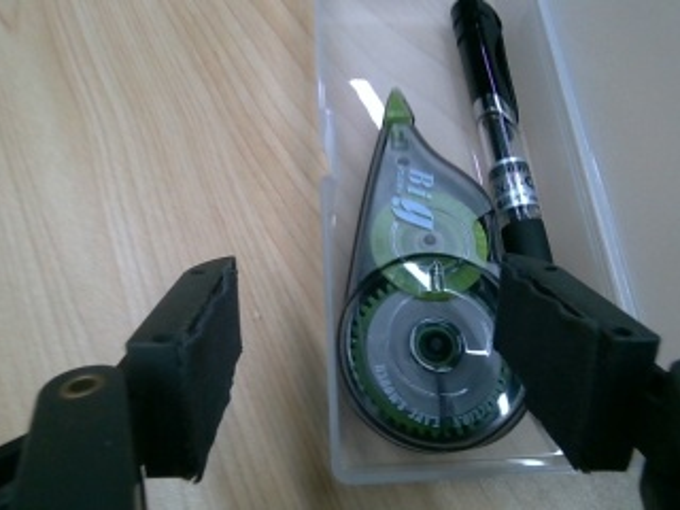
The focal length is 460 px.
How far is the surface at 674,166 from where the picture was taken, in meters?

That's 0.152 meters.

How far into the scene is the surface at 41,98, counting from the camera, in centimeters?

About 15.1 centimeters from the camera.

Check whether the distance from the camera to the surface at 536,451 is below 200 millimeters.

yes

